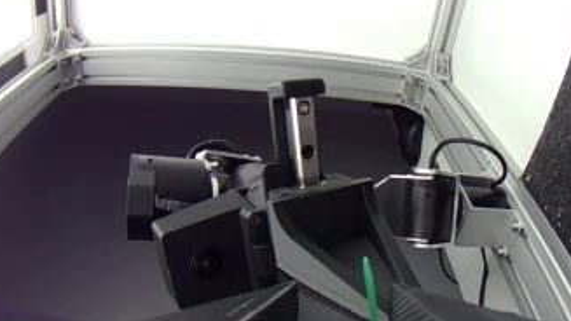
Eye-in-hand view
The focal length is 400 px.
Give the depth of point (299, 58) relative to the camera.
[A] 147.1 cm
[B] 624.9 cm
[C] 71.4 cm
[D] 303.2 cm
C
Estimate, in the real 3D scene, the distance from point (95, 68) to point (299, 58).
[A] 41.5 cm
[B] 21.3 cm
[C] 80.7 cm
A
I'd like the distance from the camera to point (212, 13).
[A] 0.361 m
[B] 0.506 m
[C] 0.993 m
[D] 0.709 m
D
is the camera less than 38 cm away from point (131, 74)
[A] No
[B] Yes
A
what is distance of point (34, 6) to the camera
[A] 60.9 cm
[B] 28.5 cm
A
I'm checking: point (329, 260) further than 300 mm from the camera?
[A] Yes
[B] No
B
